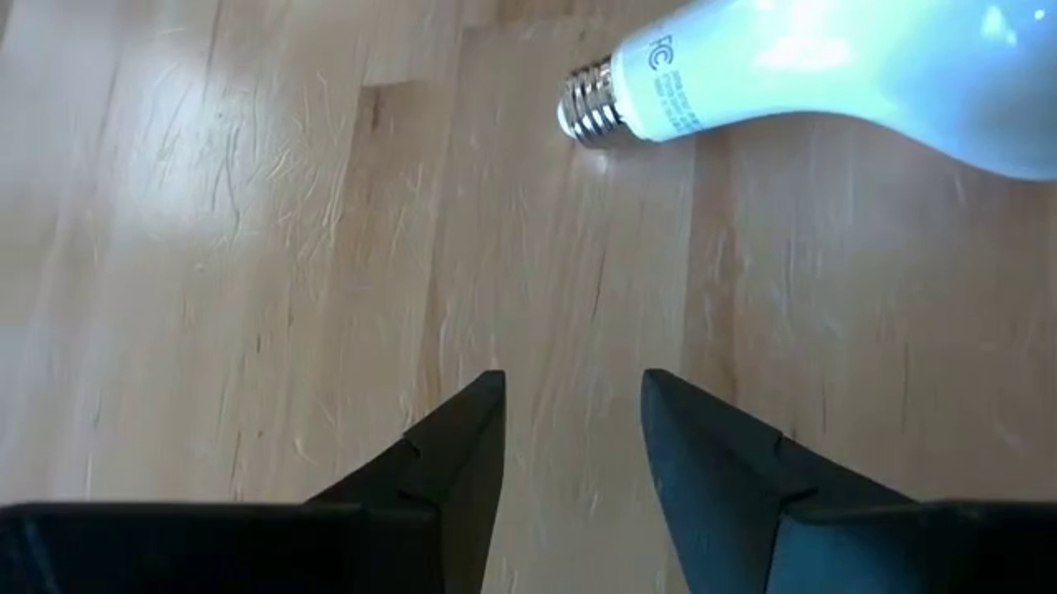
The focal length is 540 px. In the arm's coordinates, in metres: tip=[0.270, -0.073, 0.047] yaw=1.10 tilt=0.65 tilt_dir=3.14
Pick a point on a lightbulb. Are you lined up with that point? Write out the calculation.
Lightbulb: pixel (930, 66)
Spot straight below the gripper: (626, 403)
Gap right in the image ≈ 0.070 m
Gap up in the image ≈ 0.060 m
Image right, in the arm's axes = (cos(yaw), sin(yaw)) = (cos(1.10), sin(1.10)) = (0.454, 0.891)
Image up, in the arm's axes = (-sin(yaw), cos(yaw)) = (-0.891, 0.454)
Move = gap right * image right + gap up * image up = 0.070 * (0.454, 0.891) + 0.060 * (-0.891, 0.454) = (-0.022, 0.090) m
New position = tip + move = (0.270, -0.073) + (-0.022, 0.090) = (0.248, 0.017) m
Length of the move = sqrt((-0.022)^2 + 0.090^2) = 0.093 m
Lined up (within 0.02 m)? 0.093 >= 0.02, so no
